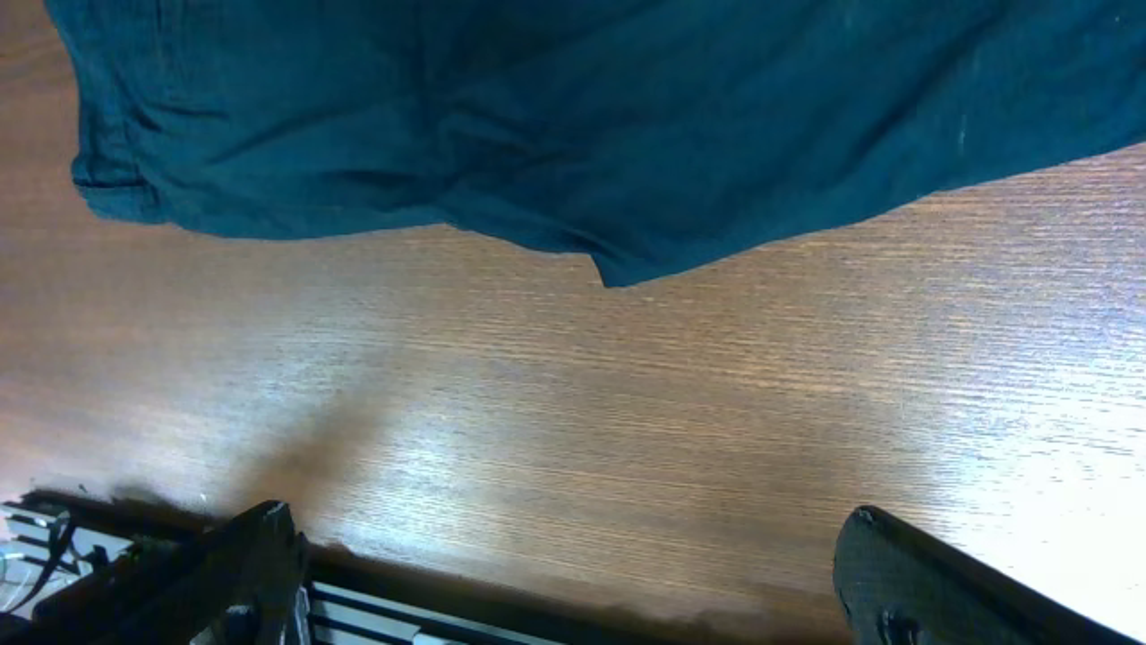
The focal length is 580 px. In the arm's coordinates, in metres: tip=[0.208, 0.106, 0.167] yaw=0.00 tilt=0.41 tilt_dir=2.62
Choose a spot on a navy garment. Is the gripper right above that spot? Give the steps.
Navy garment: at (647, 133)
Where the gripper would land: (714, 314)
Gap right in the picture ≈ -0.028 m
Gap up in the picture ≈ 0.076 m
Picture right, in the arm's axes = (cos(yaw), sin(yaw)) = (cos(0.00), sin(0.00)) = (1.000, 0.000)
Picture up, in the arm's axes = (-sin(yaw), cos(yaw)) = (0.000, 1.000)
Move = gap right × picture right + gap up × picture up = -0.028 × (1.000, 0.000) + 0.076 × (0.000, 1.000) = (-0.028, 0.076) m
New position = tip + move = (0.208, 0.106) + (-0.028, 0.076) = (0.180, 0.182) m
Distance to move = √((-0.028)² + 0.076²) = 0.081 m
Lined up (within 0.02 m)? 0.081 ≥ 0.02, so no
